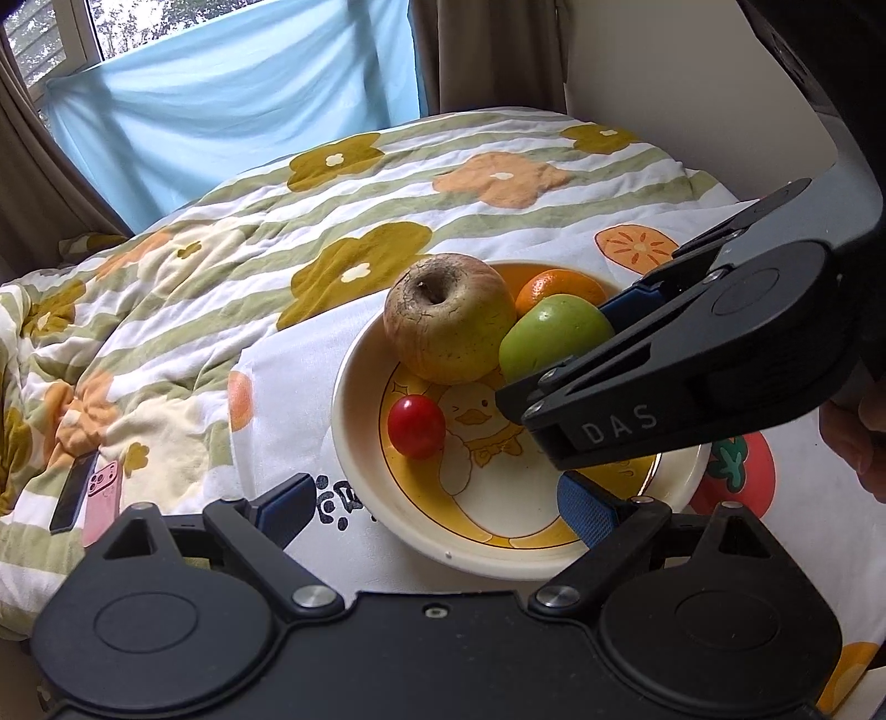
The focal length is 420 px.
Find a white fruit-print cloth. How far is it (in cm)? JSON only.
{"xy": [294, 421], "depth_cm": 24.5}
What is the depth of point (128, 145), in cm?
92.7
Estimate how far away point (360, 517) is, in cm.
20.2
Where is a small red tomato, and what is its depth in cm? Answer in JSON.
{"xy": [416, 427], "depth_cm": 19.7}
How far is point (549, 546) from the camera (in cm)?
17.4
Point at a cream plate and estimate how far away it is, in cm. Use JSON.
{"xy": [355, 443], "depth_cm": 19.9}
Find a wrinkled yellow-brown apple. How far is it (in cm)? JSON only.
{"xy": [449, 319], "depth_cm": 19.7}
